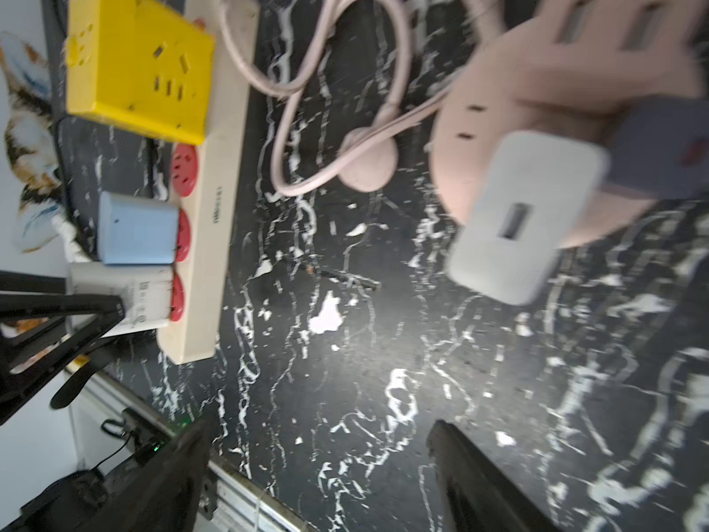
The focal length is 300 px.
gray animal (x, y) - not found
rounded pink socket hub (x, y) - (506, 92)
